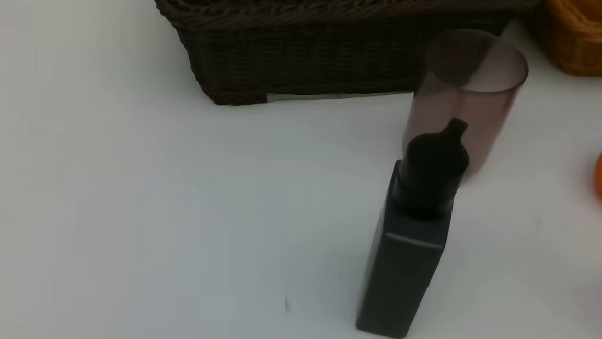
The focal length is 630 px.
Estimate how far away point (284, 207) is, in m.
0.473
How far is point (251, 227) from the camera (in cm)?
46.0
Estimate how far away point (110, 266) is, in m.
0.433
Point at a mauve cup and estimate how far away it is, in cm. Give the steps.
Position in the image: (475, 70)
Edges: (423, 81), (506, 115)
Apparent span = √((506 - 423)² + (115 - 81)²) = 90 px
Real span ≈ 6.2 cm
Distance = focal length · real span / apparent span = 630 · 6.2 / 90 = 43.4 cm
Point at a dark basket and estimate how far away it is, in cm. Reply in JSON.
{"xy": [257, 39], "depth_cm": 46.8}
